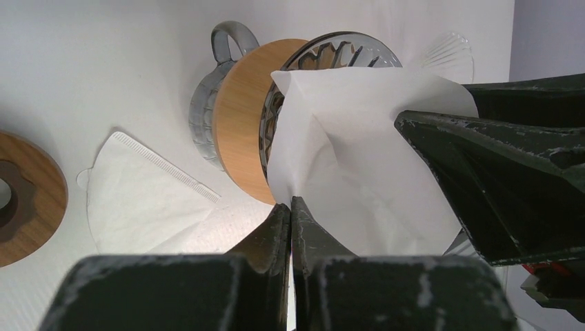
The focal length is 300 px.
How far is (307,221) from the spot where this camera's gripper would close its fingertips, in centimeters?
4.5

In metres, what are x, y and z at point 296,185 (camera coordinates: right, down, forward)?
(0.001, 0.009, 0.149)

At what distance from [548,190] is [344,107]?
0.274 feet

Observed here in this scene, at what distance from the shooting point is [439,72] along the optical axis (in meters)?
0.444

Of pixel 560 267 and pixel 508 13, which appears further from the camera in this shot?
pixel 508 13

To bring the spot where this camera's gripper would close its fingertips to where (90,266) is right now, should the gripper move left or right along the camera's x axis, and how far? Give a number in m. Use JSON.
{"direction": "left", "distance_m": 0.021}

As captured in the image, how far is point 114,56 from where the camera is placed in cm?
23.8

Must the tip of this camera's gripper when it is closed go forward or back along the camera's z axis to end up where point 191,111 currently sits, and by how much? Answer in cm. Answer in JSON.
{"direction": "forward", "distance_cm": 12.2}

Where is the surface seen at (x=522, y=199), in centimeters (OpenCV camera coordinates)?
(8.6, 1.2, 11.0)

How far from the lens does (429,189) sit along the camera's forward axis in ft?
0.493

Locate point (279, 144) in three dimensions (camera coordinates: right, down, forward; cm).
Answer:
(-0.7, -1.0, 14.0)

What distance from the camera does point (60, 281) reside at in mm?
249

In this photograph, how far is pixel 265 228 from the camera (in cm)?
10.0

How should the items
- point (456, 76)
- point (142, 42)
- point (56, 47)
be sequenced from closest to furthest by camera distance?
point (56, 47) → point (142, 42) → point (456, 76)

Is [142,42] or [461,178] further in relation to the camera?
[142,42]

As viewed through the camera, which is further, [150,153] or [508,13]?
[508,13]

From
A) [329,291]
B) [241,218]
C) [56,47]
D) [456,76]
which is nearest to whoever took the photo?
[329,291]

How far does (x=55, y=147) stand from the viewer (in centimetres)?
23.0

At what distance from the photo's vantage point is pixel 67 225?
0.801 feet

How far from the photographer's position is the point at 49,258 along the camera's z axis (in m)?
0.242

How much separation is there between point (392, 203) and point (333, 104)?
0.065 metres

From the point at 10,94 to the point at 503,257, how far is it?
317 millimetres

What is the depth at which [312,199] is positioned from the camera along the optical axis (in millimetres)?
159

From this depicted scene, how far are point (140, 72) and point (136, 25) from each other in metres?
0.037

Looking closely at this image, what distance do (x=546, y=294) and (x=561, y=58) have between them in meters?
0.606

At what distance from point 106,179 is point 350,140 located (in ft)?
0.704

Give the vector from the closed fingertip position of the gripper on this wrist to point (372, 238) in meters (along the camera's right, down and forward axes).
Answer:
(0.044, 0.021, 0.010)
